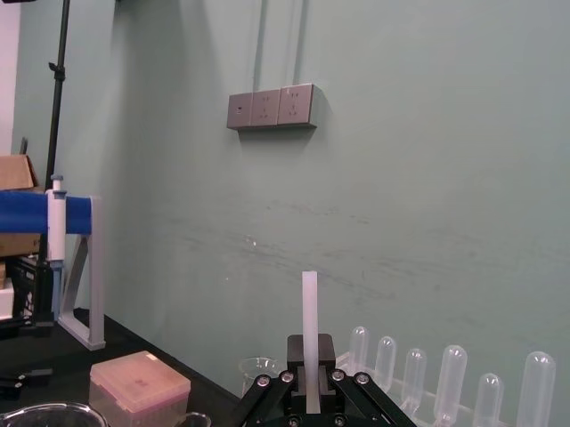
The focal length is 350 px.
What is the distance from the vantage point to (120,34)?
1373 mm

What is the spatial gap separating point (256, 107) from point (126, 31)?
33.88 inches

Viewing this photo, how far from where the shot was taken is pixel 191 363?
3.354 feet

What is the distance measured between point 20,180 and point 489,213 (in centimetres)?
176.4

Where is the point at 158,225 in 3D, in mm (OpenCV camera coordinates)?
(-427, 21, 1153)

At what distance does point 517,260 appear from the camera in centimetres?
55.0

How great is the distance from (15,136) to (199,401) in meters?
2.468

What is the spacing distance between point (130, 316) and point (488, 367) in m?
1.121

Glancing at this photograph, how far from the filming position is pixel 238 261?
92.2 cm

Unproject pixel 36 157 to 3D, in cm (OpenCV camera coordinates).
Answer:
(-143.1, -35.4, 197.6)

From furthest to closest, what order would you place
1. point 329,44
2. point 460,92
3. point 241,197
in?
point 241,197 → point 329,44 → point 460,92

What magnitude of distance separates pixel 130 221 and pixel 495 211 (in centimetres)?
114.4

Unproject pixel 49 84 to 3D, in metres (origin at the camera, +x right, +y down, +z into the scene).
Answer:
(-1.306, -0.735, 1.897)

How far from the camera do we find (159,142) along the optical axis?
1.169m

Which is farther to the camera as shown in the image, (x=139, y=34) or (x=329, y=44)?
(x=139, y=34)

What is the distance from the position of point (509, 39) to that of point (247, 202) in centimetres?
63.3

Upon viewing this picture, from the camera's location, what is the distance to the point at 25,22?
216.4cm

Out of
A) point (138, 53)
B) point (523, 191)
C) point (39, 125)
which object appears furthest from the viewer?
point (39, 125)

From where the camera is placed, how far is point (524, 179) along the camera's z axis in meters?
0.549

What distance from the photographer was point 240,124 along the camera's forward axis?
2.932 ft

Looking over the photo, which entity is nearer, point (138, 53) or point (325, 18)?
point (325, 18)

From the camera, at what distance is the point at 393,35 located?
688 mm

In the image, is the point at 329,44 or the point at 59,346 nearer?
the point at 59,346
